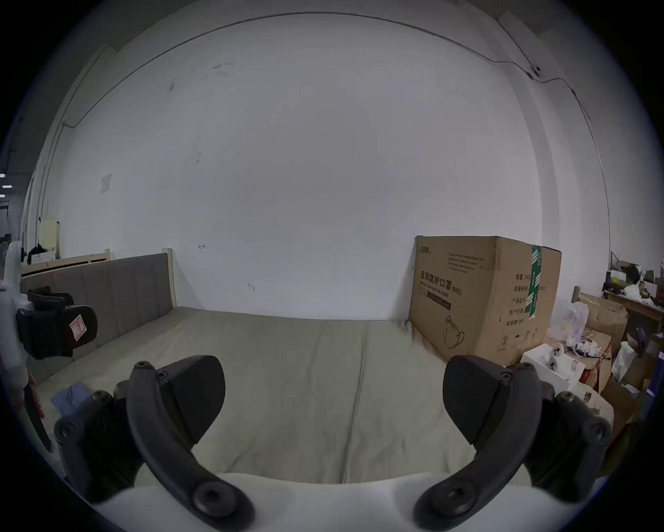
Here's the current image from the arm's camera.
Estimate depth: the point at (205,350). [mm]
Around 628 millimetres.
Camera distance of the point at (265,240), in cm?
Around 102.5 centimetres.
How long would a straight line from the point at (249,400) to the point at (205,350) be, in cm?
Around 34.0 centimetres.
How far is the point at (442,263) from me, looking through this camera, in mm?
Around 786 millimetres.
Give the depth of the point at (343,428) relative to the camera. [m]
Around 0.369 metres.
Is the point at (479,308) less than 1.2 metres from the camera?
Yes.
